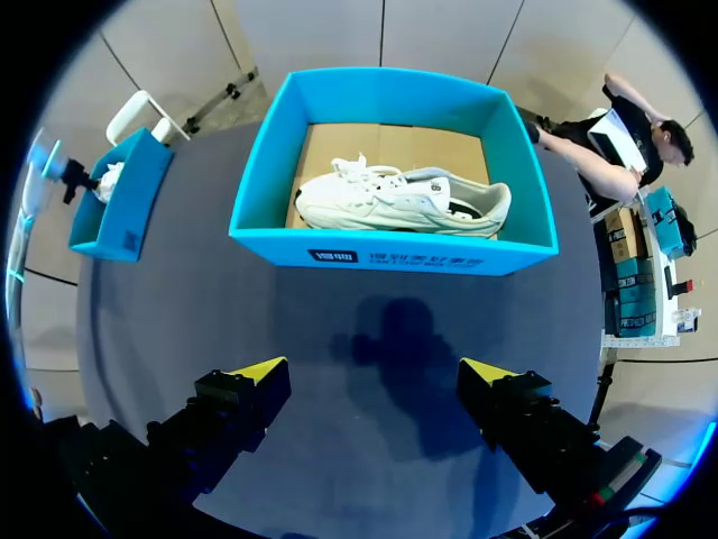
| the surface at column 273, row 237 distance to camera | 21.6 centimeters |
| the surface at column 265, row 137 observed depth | 24.2 centimeters |
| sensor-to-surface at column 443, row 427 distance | 30.7 centimeters |
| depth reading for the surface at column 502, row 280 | 35.1 centimeters |
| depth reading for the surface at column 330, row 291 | 34.3 centimeters |
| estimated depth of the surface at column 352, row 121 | 39.1 centimeters |
